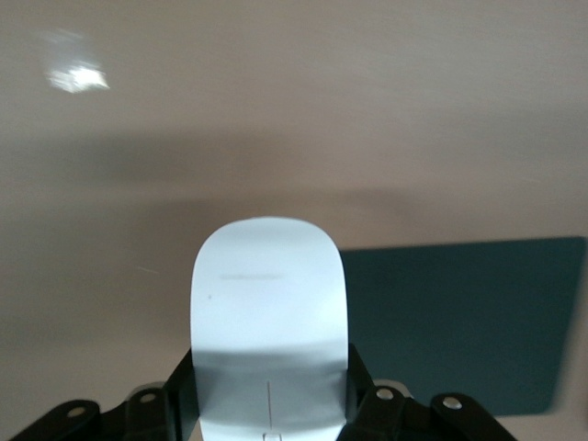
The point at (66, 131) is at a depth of 21.9 cm.
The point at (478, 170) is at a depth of 23.7 cm.
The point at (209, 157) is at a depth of 22.8 cm.
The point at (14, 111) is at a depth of 21.5 cm.
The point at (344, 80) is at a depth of 21.7 cm.
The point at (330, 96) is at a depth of 21.9 cm.
